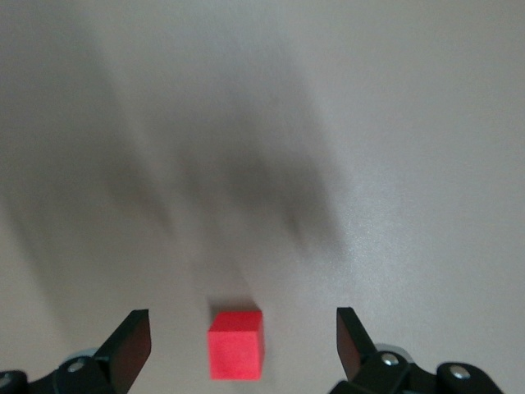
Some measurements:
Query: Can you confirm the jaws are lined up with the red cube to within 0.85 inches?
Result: No
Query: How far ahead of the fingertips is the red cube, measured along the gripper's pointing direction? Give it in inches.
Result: 1.4 inches
